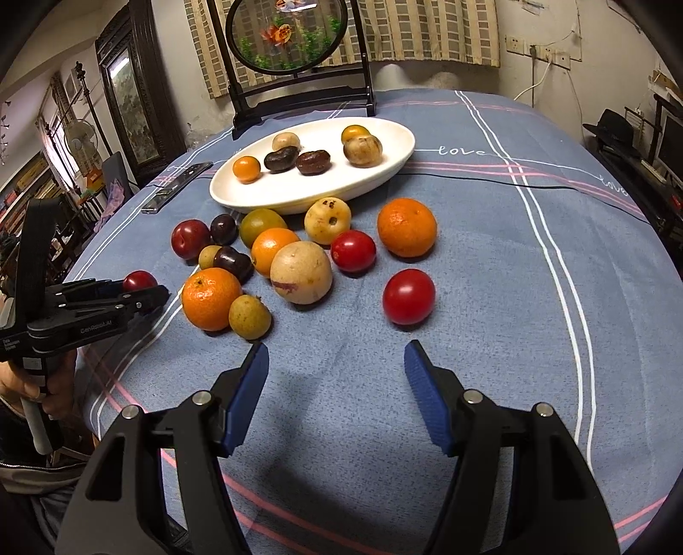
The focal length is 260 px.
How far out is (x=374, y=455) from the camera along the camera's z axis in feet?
0.336

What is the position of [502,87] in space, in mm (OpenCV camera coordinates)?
(723, -842, 752)

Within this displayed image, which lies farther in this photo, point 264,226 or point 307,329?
point 264,226

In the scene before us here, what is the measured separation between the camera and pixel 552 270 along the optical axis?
149 millimetres

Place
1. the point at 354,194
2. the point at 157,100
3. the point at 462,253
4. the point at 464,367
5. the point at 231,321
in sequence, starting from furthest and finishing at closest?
1. the point at 157,100
2. the point at 354,194
3. the point at 462,253
4. the point at 231,321
5. the point at 464,367

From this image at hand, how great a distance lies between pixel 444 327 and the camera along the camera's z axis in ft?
0.472

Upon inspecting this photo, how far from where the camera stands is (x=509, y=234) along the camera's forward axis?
0.183 m

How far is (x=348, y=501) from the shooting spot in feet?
0.284

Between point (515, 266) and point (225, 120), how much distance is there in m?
1.653

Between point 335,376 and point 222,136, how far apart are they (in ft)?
2.222

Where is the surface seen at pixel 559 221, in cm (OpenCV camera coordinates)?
(20.9, -5.4, 17.8)

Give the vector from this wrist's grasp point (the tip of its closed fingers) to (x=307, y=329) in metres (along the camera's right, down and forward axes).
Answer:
(-0.020, -0.005, 0.031)

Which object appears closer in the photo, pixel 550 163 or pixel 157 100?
pixel 550 163

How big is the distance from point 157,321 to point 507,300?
0.272m

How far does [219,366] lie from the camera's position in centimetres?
15.1

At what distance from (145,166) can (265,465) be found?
2047 mm

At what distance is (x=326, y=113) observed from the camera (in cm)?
53.2

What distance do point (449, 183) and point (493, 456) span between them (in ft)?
0.829

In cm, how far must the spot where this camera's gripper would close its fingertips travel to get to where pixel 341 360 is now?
1.6

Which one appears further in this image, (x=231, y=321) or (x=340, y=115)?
(x=340, y=115)

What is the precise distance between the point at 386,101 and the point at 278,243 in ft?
1.832

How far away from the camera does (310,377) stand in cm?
13.8

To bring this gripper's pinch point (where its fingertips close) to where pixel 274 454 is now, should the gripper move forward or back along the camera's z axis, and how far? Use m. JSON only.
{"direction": "back", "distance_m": 0.021}

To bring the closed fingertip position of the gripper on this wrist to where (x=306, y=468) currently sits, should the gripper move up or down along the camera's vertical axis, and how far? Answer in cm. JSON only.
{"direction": "down", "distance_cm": 5.5}

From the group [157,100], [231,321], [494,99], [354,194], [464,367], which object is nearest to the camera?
[464,367]

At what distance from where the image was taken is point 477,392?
0.071 m

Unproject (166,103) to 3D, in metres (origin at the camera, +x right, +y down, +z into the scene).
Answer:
(-1.059, -1.082, 1.081)
